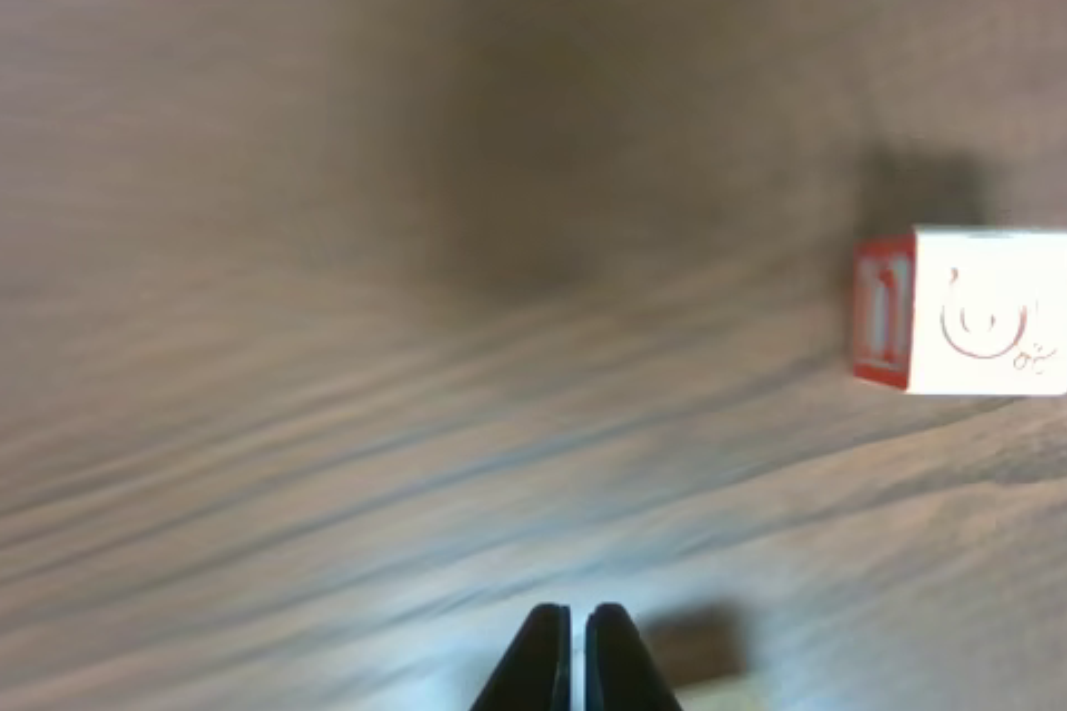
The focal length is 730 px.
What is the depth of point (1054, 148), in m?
0.159
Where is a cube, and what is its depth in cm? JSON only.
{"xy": [965, 293], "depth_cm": 13.2}
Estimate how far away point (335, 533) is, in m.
0.169
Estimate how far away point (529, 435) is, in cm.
16.7
